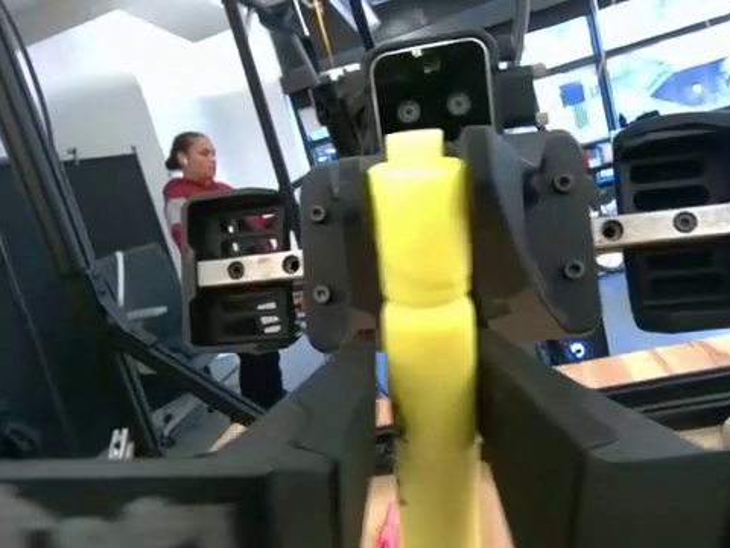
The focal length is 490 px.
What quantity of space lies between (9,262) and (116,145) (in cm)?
130.3

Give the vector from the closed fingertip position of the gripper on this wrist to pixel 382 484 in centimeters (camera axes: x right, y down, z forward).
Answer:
(0.4, 20.3, 41.1)

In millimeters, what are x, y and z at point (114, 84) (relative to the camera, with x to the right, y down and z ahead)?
(-1779, -1349, 3563)

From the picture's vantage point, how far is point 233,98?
4.26 m

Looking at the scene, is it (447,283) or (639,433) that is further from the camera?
(447,283)

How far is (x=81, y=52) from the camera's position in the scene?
3.48 m

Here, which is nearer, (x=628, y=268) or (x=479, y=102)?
(x=628, y=268)

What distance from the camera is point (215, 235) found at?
180mm

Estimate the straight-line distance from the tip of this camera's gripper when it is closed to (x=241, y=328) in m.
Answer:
0.09

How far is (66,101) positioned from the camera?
333.4 cm

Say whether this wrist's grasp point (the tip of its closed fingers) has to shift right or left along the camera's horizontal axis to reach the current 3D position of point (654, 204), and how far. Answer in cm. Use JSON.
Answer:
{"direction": "right", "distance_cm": 7.5}

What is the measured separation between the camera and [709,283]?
144 millimetres

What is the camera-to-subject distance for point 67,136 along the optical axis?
3.27 meters

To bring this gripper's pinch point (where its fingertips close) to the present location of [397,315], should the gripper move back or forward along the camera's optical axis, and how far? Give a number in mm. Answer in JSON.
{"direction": "back", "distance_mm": 22}

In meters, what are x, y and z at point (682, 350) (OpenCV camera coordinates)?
(0.391, 0.095, 0.590)

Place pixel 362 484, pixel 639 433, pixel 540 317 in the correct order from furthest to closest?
pixel 540 317 > pixel 362 484 > pixel 639 433

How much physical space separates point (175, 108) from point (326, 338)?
417.7cm

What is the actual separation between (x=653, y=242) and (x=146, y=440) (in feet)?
1.98

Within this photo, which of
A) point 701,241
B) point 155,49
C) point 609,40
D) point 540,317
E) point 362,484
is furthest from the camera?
point 609,40

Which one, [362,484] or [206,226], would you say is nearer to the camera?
[362,484]

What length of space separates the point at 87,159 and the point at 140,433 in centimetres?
305.4

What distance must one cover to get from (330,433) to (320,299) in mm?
82

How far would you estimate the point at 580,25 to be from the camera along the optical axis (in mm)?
4215

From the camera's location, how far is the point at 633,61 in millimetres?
4163

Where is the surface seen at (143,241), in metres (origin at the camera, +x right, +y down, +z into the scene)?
(-1.451, -0.216, 3.304)

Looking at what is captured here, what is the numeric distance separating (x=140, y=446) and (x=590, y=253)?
0.60m

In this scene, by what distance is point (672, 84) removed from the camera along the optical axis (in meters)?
4.12
